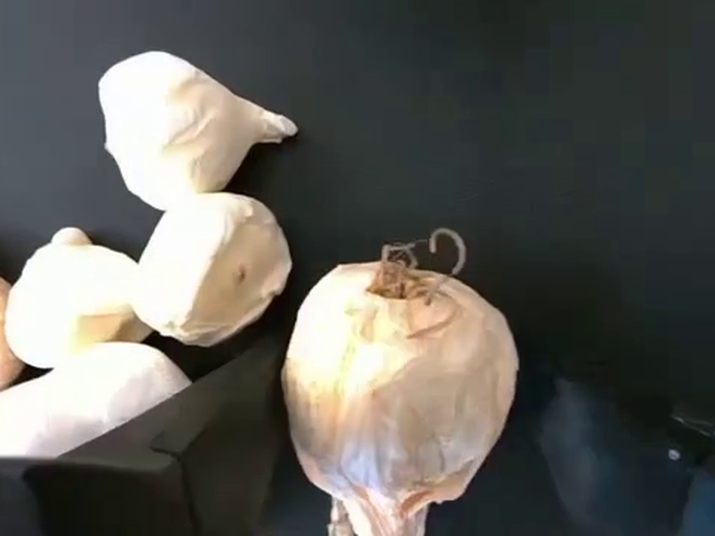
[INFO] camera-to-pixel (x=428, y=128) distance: 4 inches
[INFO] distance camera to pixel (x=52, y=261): 4 inches
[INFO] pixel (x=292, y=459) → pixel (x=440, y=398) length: 2 inches
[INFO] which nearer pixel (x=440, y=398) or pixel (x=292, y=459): pixel (x=440, y=398)
